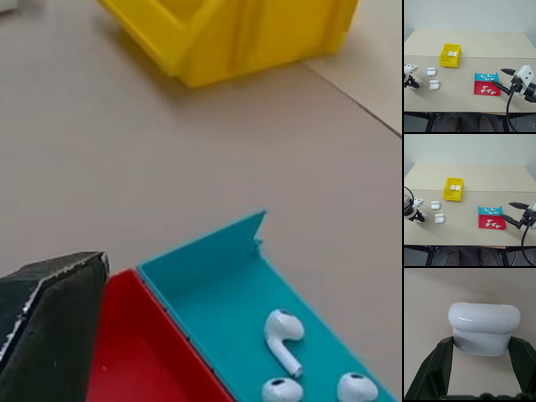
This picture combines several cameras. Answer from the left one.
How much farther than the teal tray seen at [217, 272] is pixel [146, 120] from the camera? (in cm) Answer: 7.8
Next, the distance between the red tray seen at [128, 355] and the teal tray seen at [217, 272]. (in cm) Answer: 5.9
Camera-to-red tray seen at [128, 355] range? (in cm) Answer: 24.4
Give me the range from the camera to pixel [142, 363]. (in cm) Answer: 24.3
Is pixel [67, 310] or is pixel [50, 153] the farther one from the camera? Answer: pixel [50, 153]
